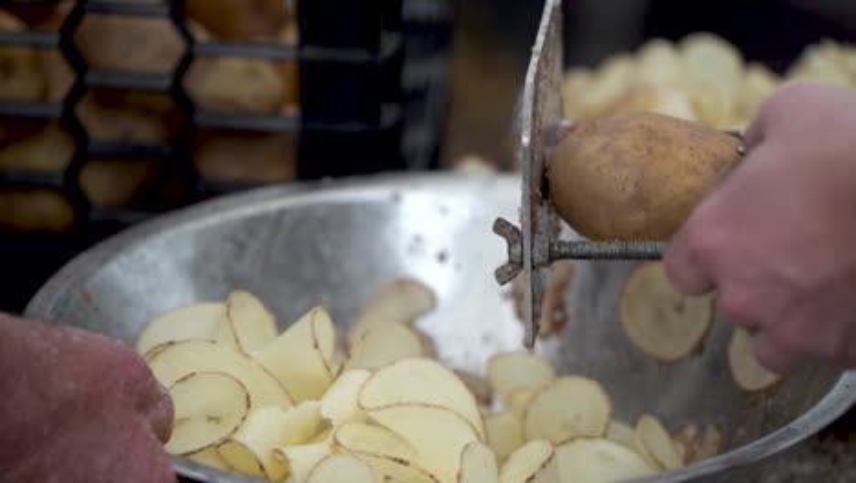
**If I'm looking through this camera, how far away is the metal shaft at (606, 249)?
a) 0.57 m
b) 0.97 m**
b) 0.97 m

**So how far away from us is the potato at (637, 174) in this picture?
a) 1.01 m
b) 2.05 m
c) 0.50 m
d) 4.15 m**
a) 1.01 m

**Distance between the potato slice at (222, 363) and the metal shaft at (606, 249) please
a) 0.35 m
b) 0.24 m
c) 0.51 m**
b) 0.24 m

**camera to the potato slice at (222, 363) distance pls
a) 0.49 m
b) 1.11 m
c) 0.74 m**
b) 1.11 m

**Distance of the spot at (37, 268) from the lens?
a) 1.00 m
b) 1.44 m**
b) 1.44 m

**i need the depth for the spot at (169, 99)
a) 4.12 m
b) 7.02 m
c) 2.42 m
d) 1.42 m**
d) 1.42 m

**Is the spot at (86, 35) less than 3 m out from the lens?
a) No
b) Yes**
b) Yes

